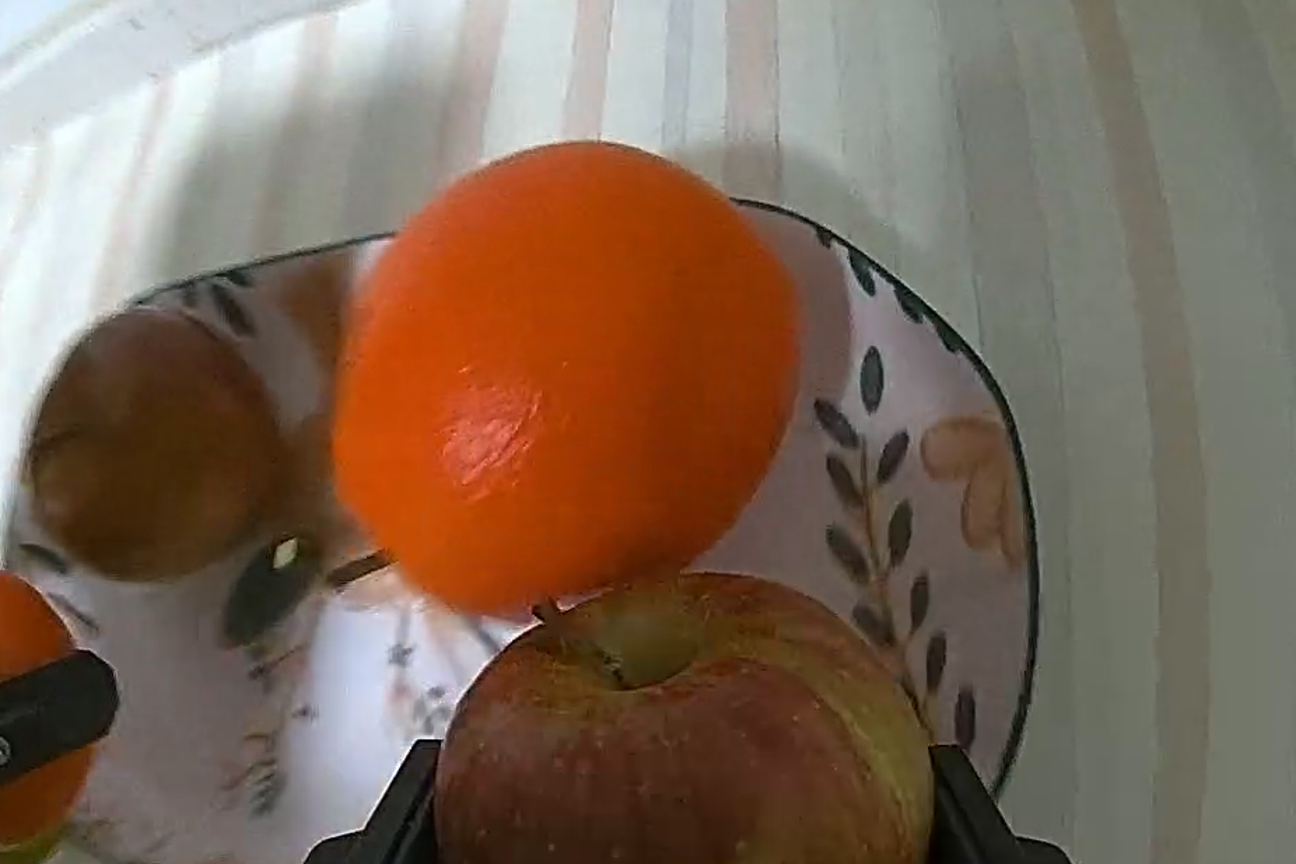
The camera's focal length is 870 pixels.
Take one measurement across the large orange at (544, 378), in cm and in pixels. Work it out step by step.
True size ≈ 7.2 cm
Edge pixels: (340, 378), (795, 378)
Apparent size = 795 − 340 = 455 px
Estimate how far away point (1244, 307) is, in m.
0.167
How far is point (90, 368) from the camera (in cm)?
15.8
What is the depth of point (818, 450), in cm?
17.6
